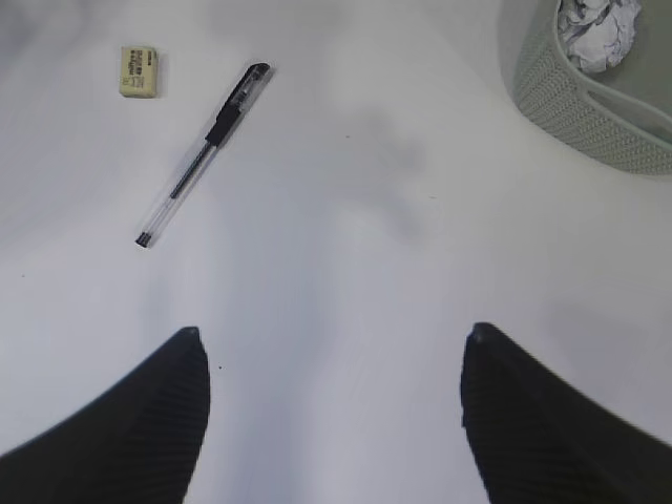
Q1. State the lateral offset of the waste paper at pixel 597,25 with respect to the gripper tips. Use cm.
A1. Right by 17.7 cm.

Q2. Along the approach direction, how far is the waste paper at pixel 597,25 past the fingertips (cm)?
A2. Roughly 25.7 cm.

Q3. The waste paper at pixel 597,25 relative to the end effector axis, up/down, as seen from the wrist camera (cm)?
A3. Up by 5.6 cm.

